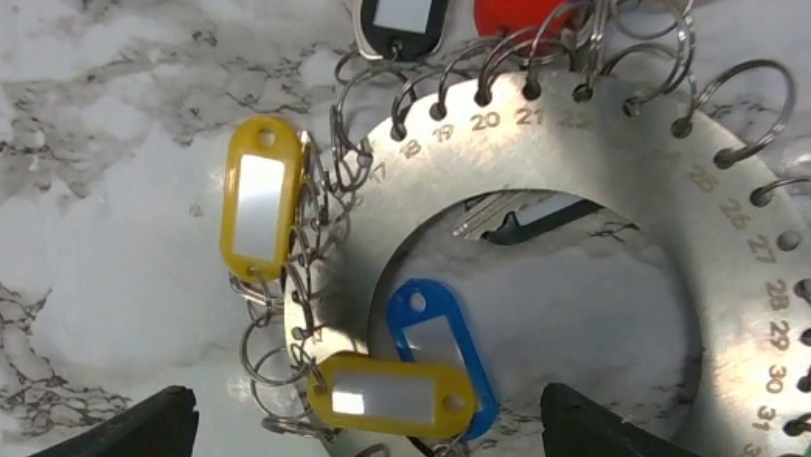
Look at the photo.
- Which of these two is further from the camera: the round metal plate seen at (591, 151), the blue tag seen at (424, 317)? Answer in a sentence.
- In this photo, of the round metal plate seen at (591, 151) and the blue tag seen at (424, 317), the more distant one is the blue tag.
